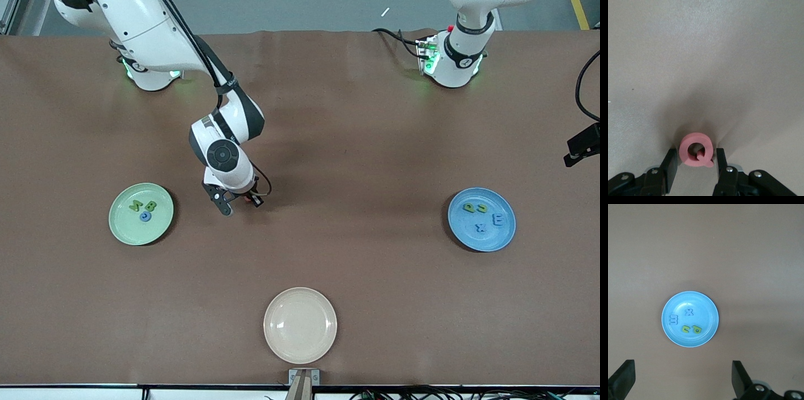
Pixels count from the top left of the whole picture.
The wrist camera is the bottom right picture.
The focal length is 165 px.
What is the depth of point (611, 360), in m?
0.614
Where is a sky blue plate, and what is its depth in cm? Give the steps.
Pixel: (701, 316)
Edges: (661, 319), (718, 319)
Size in the image = 718 − 661 = 57 px
Physical size ≈ 20.1 cm
Depth = focal length × physical size ÷ size in the image = 165 × 20.1 ÷ 57 = 58.2 cm
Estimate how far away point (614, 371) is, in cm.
61.8
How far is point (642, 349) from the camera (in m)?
0.610
